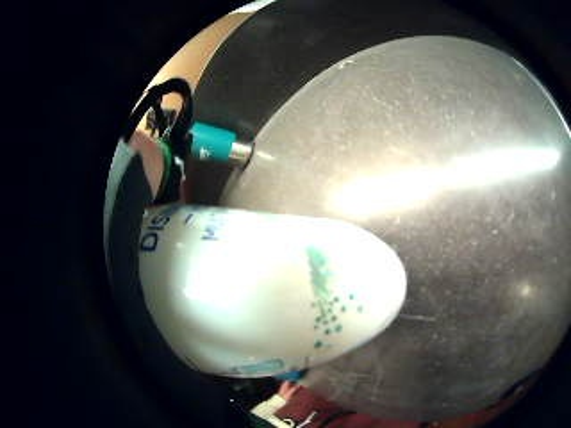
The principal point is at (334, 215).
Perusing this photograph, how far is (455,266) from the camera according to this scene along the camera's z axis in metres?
0.064

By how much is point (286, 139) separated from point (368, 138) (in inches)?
5.86

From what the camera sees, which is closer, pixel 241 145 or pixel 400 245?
pixel 400 245

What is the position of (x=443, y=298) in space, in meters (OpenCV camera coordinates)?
(0.068, 0.052, 0.065)

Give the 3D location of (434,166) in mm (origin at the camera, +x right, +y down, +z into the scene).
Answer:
(66, -33, 79)

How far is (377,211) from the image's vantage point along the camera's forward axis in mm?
109

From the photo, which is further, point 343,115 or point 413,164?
point 343,115

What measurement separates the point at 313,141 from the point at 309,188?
0.193 ft

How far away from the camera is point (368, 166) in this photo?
115 mm

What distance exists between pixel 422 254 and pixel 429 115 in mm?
105

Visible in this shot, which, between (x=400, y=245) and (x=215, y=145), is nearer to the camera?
(x=400, y=245)

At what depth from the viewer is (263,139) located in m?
0.270

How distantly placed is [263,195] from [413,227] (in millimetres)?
234

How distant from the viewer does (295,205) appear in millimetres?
174

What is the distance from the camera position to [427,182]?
8.3cm

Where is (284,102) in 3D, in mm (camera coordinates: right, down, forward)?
(-105, -236, 233)

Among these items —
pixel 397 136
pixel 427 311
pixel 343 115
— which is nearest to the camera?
pixel 427 311

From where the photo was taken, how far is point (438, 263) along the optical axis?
0.073m

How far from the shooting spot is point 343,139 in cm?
13.2

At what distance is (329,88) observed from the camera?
156 millimetres

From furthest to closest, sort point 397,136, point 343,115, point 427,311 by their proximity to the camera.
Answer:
point 343,115
point 397,136
point 427,311

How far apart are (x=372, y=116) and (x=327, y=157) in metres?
0.062

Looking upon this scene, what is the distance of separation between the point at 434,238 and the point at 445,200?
24mm
